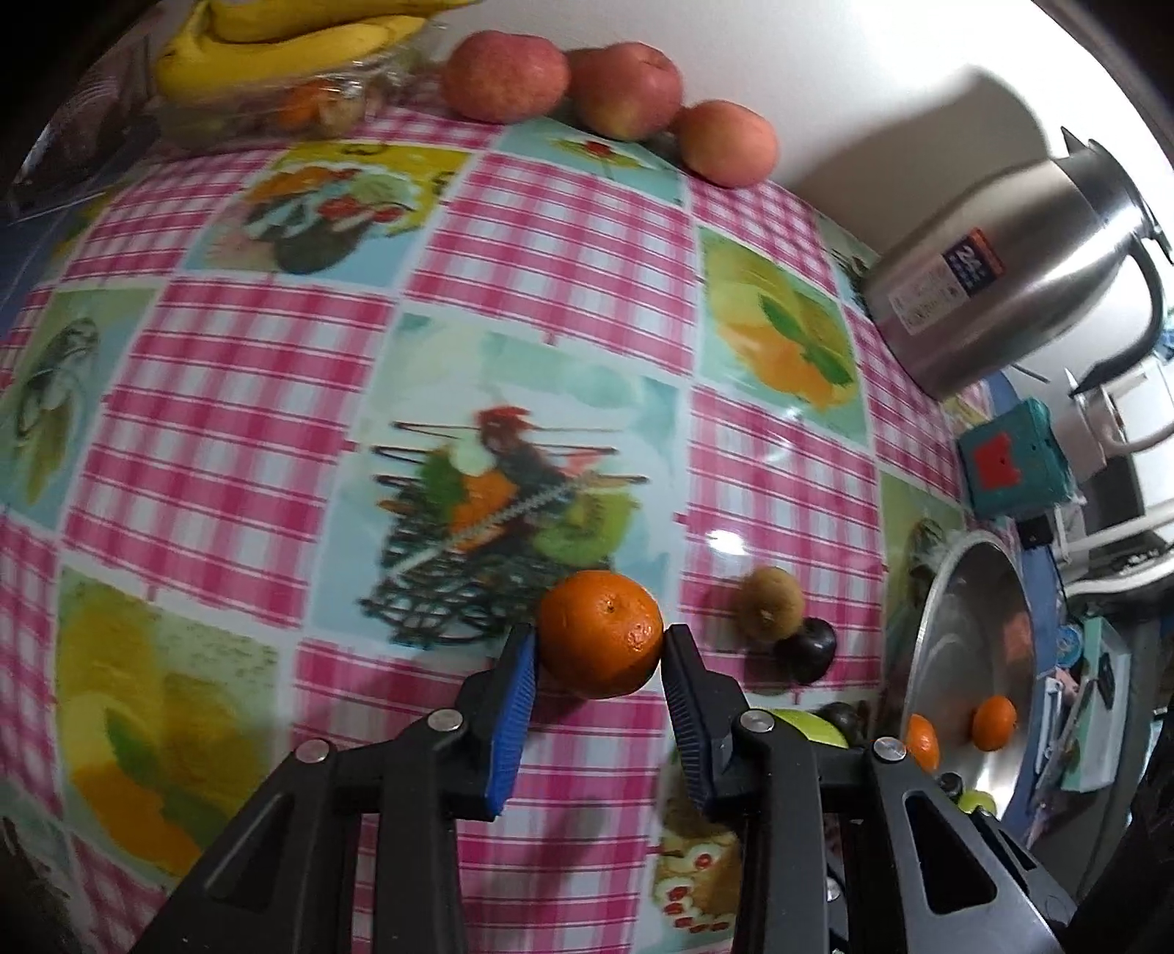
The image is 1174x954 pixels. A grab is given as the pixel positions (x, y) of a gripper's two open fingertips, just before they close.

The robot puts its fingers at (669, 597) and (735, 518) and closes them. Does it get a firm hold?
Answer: No

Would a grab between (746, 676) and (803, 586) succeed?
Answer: Yes

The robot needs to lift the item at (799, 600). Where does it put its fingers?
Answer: [[695, 600], [838, 655]]

